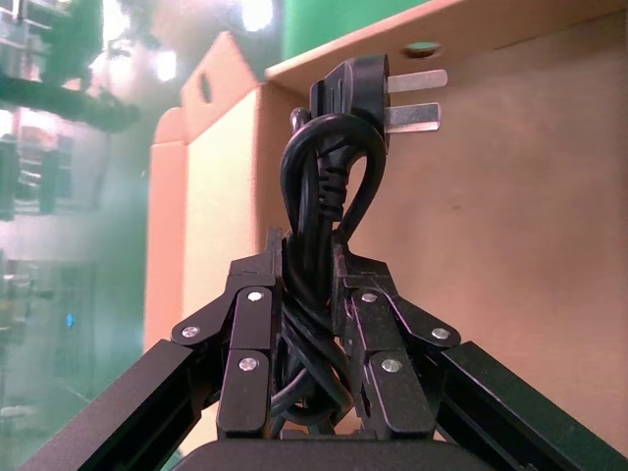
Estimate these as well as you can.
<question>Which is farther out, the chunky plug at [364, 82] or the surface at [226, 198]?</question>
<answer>the surface at [226, 198]</answer>
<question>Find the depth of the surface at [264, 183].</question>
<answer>roughly 294 millimeters</answer>
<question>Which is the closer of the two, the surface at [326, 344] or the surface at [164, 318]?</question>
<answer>the surface at [326, 344]</answer>
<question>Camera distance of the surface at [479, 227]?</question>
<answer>roughly 227 millimeters</answer>
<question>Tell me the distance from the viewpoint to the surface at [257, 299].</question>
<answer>roughly 119 millimeters</answer>
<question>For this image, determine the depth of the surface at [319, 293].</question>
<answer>roughly 154 millimeters</answer>
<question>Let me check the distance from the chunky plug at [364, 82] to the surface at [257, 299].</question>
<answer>roughly 78 millimeters</answer>
